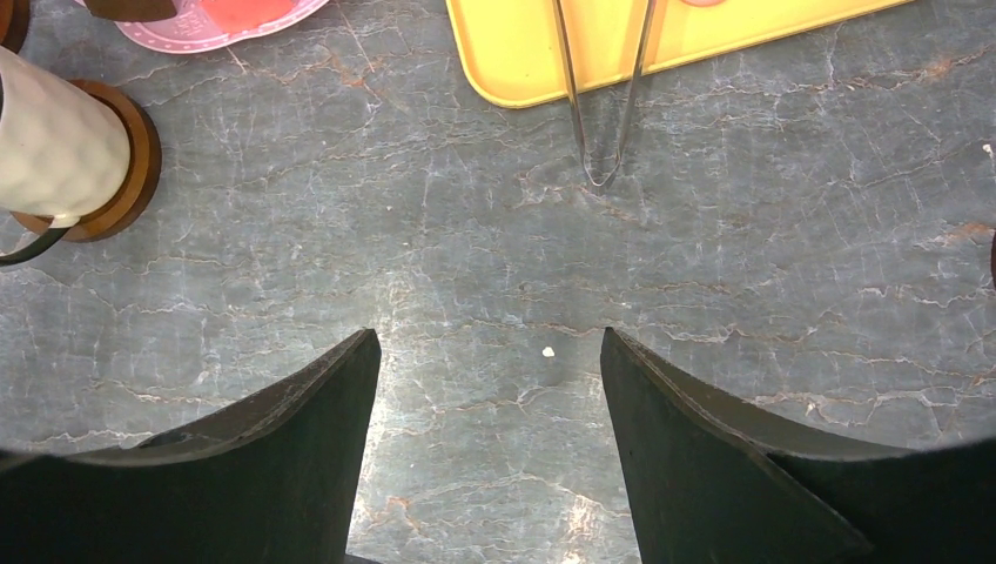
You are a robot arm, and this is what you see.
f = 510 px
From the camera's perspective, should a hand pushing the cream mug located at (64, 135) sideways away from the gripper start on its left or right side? Right.
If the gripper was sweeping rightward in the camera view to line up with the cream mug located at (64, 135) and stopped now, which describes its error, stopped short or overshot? Overshot.
